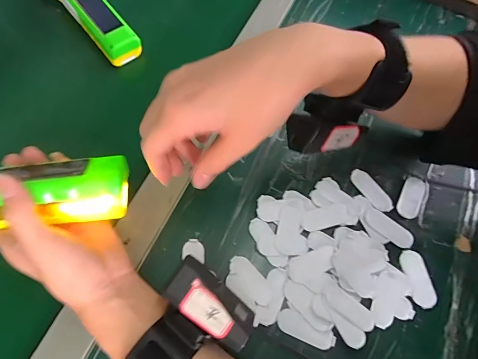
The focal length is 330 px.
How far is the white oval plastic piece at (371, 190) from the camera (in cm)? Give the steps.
Edges: (352, 170), (390, 211)
Real size ≈ 5.7 cm
Size in pixels = √((390 − 352)² + (211 − 170)²) = 56 px
Distance from the camera = focal length × real size / size in pixels = 330 × 5.7 / 56 = 33.6 cm
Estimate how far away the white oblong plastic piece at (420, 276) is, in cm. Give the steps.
Edges: (407, 250), (428, 309)
Real size ≈ 5.8 cm
Size in pixels = √((428 − 407)² + (309 − 250)²) = 63 px
Distance from the camera = focal length × real size / size in pixels = 330 × 5.8 / 63 = 30.4 cm
